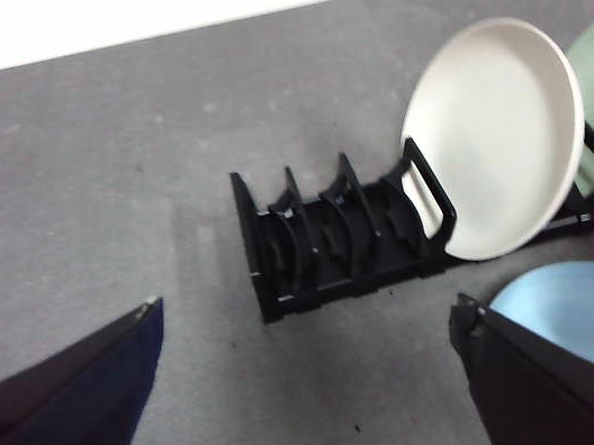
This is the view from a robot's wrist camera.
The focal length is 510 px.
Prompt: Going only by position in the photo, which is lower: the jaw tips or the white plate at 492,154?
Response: the jaw tips

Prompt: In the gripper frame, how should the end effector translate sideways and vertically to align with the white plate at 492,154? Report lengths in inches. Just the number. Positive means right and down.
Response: 6.3, 1.5

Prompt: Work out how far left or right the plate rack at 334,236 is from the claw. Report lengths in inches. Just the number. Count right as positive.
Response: 1.0

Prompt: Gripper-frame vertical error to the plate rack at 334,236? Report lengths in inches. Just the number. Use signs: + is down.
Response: 4.9

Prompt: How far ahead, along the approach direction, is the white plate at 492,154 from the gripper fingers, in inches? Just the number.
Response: 12.5

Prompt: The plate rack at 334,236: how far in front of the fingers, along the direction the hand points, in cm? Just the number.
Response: 33.8

